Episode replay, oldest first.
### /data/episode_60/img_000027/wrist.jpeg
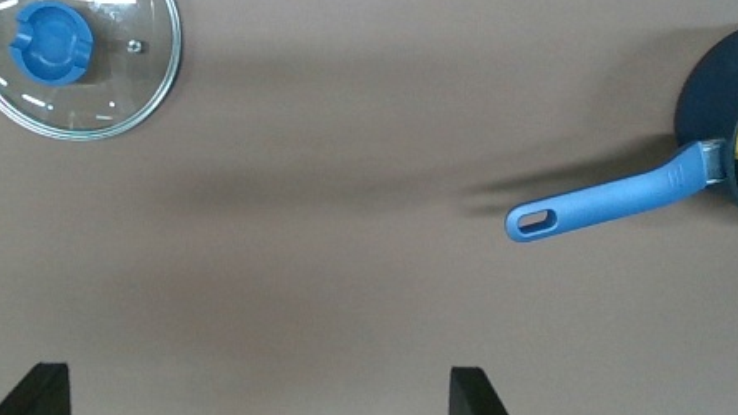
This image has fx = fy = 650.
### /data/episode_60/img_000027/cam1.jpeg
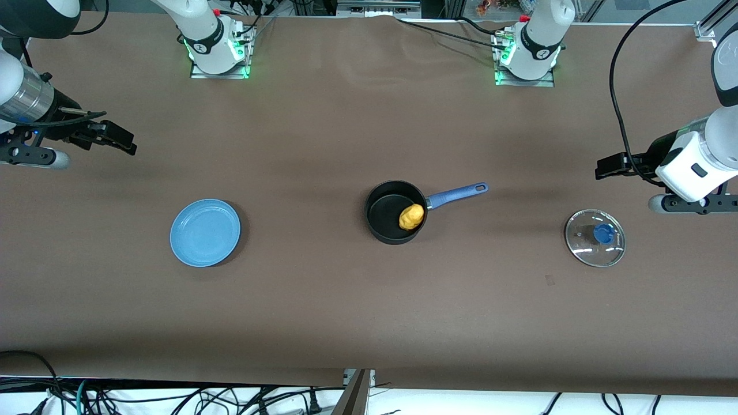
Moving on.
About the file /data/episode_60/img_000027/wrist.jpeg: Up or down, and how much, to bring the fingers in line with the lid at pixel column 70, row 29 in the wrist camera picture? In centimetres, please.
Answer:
11.1 cm up
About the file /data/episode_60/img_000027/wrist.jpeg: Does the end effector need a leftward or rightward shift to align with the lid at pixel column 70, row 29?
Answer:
Left
